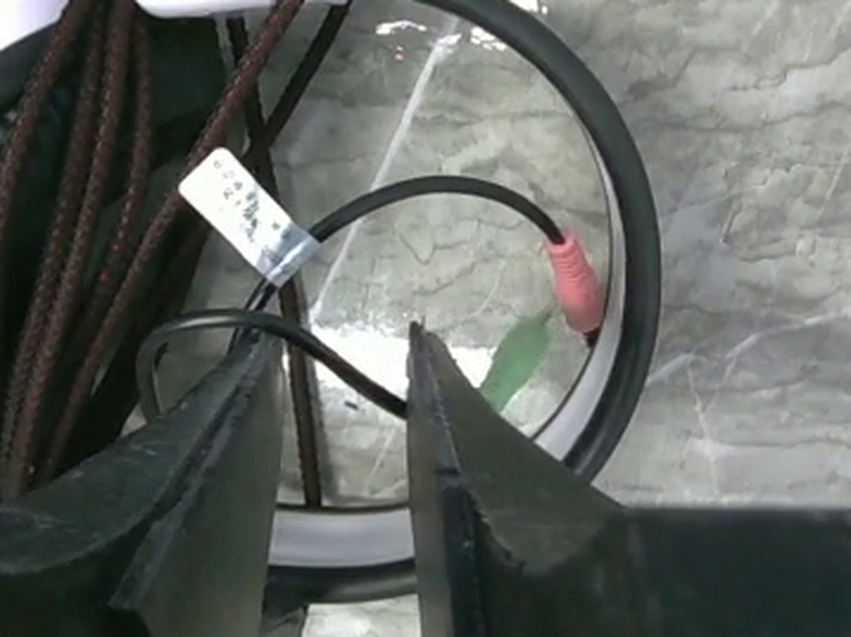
In a mirror-image copy of the picture, is the small white tag located at column 217, row 188 farther left than the green plug located at column 517, row 360?

no

Sliding the small white tag located at column 217, row 188 away from the pink plug located at column 576, row 284? Push it left or right, as the camera sees it?

left

Taking image rows numbered from the top, is the row of the pink plug located at column 576, row 284 minus the row of the small white tag located at column 217, row 188 positive or negative?

positive

